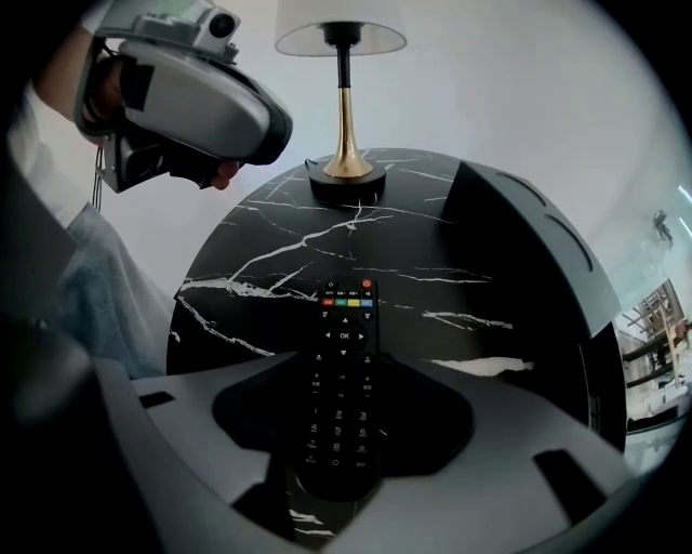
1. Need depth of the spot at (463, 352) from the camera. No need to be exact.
roughly 4 inches
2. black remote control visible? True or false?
true
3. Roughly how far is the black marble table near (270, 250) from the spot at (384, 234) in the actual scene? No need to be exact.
roughly 5 inches
